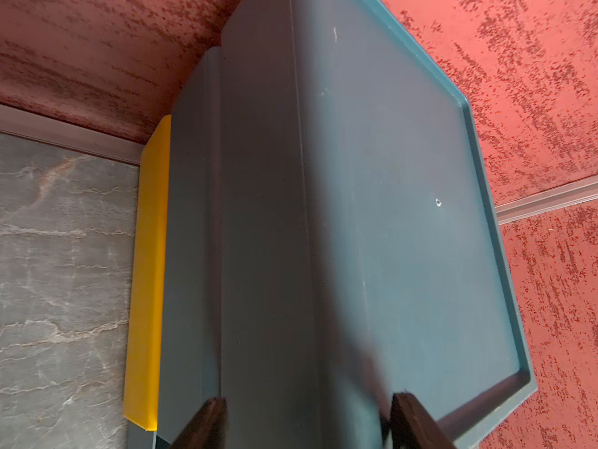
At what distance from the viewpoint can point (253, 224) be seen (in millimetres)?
122

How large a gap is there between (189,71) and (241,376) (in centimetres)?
21.6

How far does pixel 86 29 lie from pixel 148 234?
5.01 inches

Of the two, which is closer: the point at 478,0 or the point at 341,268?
the point at 341,268

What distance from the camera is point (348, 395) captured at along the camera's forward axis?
0.262ft

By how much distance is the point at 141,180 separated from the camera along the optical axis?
0.265m

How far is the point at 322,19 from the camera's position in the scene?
12.1 cm

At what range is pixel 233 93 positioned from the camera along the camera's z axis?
0.505ft

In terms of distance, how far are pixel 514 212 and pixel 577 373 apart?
0.993 feet

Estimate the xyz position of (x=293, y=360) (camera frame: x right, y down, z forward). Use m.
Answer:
(-0.002, 0.039, 0.092)

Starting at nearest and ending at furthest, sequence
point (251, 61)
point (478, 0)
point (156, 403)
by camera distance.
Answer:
point (251, 61)
point (156, 403)
point (478, 0)

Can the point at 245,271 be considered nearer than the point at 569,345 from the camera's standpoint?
Yes

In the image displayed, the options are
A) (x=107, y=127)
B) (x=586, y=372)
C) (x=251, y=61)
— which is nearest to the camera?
(x=251, y=61)

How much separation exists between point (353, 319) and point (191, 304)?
10.0cm

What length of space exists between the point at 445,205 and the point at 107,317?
0.254 m

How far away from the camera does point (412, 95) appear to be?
171 millimetres

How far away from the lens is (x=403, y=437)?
7.9 centimetres

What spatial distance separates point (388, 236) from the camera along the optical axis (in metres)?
0.117

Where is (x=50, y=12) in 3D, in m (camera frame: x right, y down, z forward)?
(-0.148, -0.118, 0.193)

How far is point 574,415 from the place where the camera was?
52.8 centimetres

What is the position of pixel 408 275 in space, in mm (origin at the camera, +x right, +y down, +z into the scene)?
(45, 20, 122)

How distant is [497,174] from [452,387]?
468 millimetres

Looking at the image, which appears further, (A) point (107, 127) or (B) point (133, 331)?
(A) point (107, 127)
